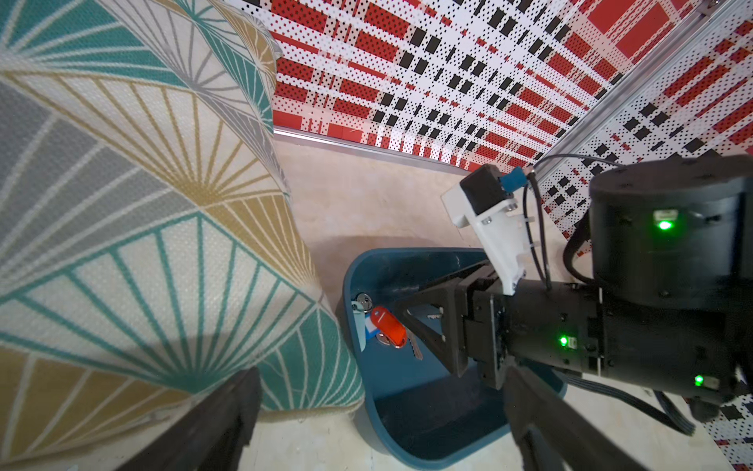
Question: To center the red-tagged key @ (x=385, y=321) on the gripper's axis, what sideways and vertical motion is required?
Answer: 0.005 meters to the right; 0.118 meters down

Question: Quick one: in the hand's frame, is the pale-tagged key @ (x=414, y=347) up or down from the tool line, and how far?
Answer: 0.148 meters down

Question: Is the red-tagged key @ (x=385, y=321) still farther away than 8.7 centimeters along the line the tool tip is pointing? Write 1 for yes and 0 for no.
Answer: 1

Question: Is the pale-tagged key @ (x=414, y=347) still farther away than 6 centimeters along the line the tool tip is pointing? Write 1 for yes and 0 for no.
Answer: 1

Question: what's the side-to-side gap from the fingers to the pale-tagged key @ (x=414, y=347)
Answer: 0.037 meters to the right

